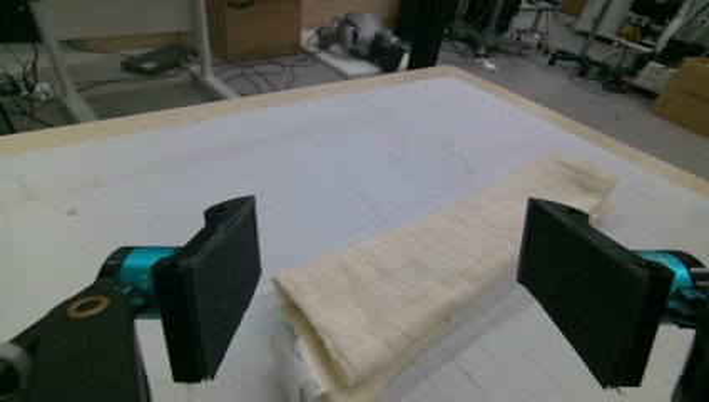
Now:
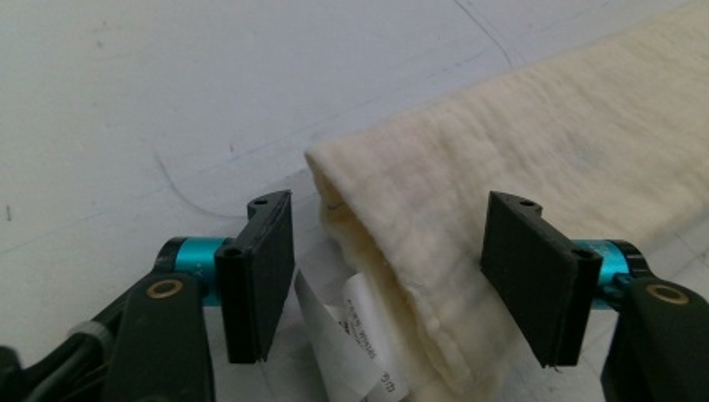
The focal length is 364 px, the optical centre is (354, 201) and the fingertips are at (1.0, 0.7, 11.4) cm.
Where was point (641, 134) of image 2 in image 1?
[446, 257]
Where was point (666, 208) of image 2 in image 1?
[457, 291]
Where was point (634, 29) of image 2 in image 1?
[449, 206]
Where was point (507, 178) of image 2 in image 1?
[379, 282]
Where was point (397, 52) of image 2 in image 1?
[323, 225]
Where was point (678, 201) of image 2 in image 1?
[462, 288]
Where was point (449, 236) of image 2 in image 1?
[346, 312]
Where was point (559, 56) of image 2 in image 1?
[408, 222]
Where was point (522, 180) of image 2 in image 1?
[387, 282]
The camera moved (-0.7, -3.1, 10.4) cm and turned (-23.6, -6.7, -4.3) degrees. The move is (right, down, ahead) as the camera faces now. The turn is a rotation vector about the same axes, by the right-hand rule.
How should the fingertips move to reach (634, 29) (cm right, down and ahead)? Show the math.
In image 1: (449, 206)
Lens distortion: small
Corrected for the turn = (449, 206) rotated by (23.6, 6.7, 4.3) degrees = (512, 55)
Shift in x = 512 - 634 = -122 px
Pixels from centre = 512 - 354 = 158 px
Depth = (focal length · move right - pixels from centre · move ahead) / shift = (364 · (-0.7) - 158 · 10.4) / (-122) = (-254.8 - 1643.2) / (-122) = -1898 / (-122) = 15.6 cm
Right of the camera = (x - centre x) · depth / focal length = (634 - 354) · 15.6 / 364 = 12.0 cm
Down from the camera = (y - centre y) · depth / focal length = (29 - 201) · 15.6 / 364 = -7.4 cm
From the fingertips = (right, down, depth) - fingertips = (12.0, -7.4, 15.6) - (1.0, 0.7, 11.4) = (11.0, -8.1, 4.2) cm
If I closed now, would that point be between the fingertips? no
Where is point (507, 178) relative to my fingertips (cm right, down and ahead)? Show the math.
In image 1: (379, 282)
Lens distortion: small
Corrected for the turn = (379, 282) rotated by (23.6, 6.7, 4.3) degrees = (422, 133)
Shift in x = 422 - 507 = -85 px
Pixels from centre = 422 - 354 = 68 px
Depth = (focal length · move right - pixels from centre · move ahead) / shift = (364 · (-0.7) - 68 · 10.4) / (-85) = (-254.8 - 707.2) / (-85) = -962 / (-85) = 11.3 cm
Right of the camera = (x - centre x) · depth / focal length = (507 - 354) · 11.3 / 364 = 4.7 cm
Down from the camera = (y - centre y) · depth / focal length = (178 - 201) · 11.3 / 364 = -0.7 cm
From the fingertips = (right, down, depth) - fingertips = (4.7, -0.7, 11.3) - (1.0, 0.7, 11.4) = (3.7, -1.4, -0.1) cm
If I closed now, would that point be between the fingertips? maybe
